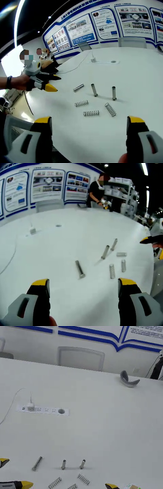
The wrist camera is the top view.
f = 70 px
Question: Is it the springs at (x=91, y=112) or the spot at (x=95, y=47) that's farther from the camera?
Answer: spot at (x=95, y=47)

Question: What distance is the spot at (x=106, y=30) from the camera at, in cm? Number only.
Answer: 163.6

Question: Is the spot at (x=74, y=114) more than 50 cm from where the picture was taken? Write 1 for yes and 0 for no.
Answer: 0

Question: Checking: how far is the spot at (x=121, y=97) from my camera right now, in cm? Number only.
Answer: 22.4

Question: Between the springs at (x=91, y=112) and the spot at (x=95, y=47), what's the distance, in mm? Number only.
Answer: 2432

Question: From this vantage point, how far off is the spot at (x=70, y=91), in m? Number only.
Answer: 0.364

